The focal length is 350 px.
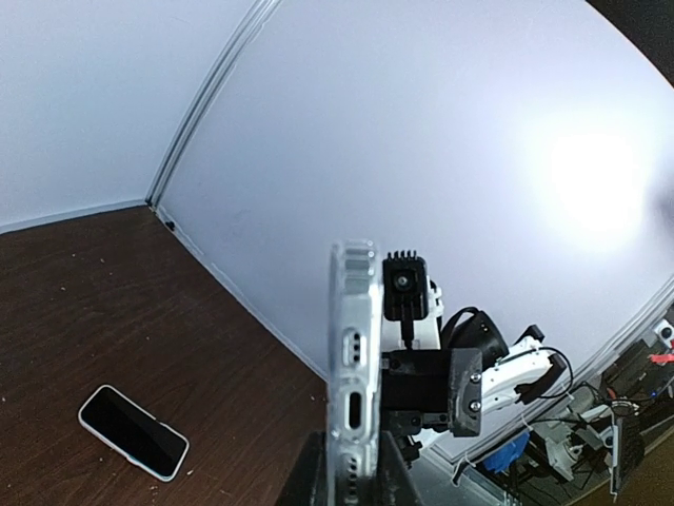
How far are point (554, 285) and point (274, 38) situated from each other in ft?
2.518

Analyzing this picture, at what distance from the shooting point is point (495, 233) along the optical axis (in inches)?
24.19

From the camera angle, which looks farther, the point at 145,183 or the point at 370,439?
the point at 145,183

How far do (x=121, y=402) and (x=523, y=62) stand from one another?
85.6cm

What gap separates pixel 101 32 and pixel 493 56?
0.679 metres

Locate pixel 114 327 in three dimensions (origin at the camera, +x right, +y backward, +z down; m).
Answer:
(-0.379, -0.488, 0.103)

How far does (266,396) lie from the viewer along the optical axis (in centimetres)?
60.0

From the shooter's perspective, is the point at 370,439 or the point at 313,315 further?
the point at 313,315

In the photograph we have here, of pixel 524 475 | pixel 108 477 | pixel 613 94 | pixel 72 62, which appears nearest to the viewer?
pixel 108 477

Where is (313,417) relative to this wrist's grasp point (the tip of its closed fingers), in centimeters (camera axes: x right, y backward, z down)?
(-6.4, -53.4, 23.8)

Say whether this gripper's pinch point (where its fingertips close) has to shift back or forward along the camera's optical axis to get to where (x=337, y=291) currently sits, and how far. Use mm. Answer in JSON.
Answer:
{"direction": "back", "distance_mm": 21}

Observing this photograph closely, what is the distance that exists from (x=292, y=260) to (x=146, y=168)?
1.389 feet

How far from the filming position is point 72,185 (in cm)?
55.4

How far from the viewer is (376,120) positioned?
0.635 m

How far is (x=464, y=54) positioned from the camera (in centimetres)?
55.3

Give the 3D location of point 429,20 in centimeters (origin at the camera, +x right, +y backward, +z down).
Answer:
(15.7, -55.6, -46.3)

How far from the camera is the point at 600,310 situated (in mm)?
574

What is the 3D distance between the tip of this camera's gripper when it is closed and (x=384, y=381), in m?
0.179

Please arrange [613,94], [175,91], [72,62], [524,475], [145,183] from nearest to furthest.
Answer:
[72,62] → [613,94] → [175,91] → [145,183] → [524,475]

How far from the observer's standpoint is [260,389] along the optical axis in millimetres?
604

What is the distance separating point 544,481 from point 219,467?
320.4cm

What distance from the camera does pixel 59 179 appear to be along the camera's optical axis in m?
0.516

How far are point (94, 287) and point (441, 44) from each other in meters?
0.765

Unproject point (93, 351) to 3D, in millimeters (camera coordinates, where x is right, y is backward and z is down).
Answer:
(-381, -429, 132)

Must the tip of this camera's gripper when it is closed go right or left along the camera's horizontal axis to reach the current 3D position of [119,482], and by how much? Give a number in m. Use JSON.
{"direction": "left", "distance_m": 0.284}

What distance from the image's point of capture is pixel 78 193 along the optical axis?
584 millimetres

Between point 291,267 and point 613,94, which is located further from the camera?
point 291,267
